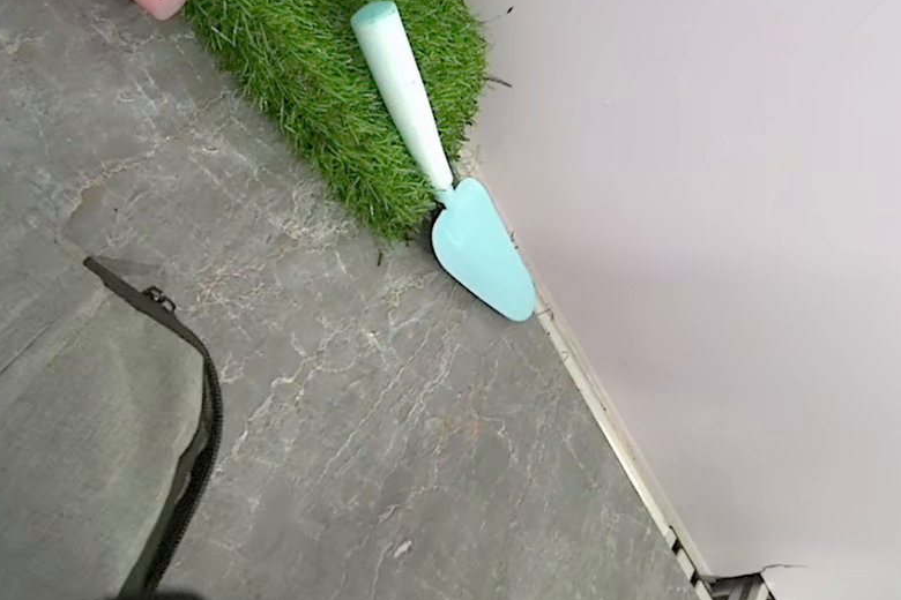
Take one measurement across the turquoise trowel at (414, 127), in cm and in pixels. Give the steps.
Actual size ≈ 19.1 cm
Opposite edges: (357, 12), (509, 319)
Size in pixels = √((509 − 357)² + (319 − 12)²) = 343 px
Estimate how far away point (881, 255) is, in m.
0.483
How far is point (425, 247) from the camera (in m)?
0.472
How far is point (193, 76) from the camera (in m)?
0.386
